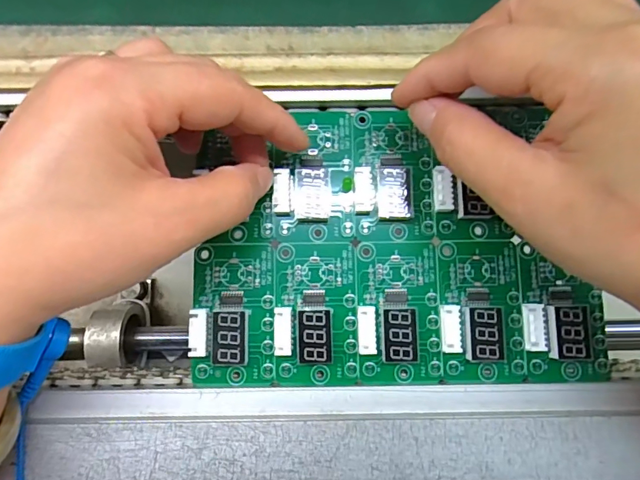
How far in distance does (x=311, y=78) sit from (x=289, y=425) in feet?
0.494

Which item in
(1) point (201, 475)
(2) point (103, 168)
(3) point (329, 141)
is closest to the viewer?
(2) point (103, 168)

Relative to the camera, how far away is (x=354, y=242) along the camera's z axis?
203 mm

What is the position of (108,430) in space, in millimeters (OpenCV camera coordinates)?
(-86, 77, 181)

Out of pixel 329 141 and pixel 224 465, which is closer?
pixel 224 465

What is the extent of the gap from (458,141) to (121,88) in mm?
111

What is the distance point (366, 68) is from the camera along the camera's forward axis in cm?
20.2

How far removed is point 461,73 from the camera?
6.02 inches

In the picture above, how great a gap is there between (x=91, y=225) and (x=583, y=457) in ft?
0.664

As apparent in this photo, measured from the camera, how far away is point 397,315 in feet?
0.631

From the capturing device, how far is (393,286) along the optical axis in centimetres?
20.1

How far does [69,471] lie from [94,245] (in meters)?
0.107

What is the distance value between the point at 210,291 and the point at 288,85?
100 millimetres

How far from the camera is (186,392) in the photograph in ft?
0.622

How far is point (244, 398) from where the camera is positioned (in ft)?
0.622

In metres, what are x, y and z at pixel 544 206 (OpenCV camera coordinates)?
(0.068, -0.010, 0.137)

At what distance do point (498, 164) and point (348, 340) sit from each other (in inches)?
3.83

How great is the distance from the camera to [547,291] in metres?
0.201

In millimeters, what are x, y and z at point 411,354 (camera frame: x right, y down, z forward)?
(39, 48, 190)

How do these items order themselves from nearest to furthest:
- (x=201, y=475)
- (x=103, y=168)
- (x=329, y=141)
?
(x=103, y=168) < (x=201, y=475) < (x=329, y=141)

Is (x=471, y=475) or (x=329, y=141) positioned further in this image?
(x=329, y=141)

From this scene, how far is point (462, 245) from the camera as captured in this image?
0.203 m

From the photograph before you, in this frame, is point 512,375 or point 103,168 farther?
point 512,375
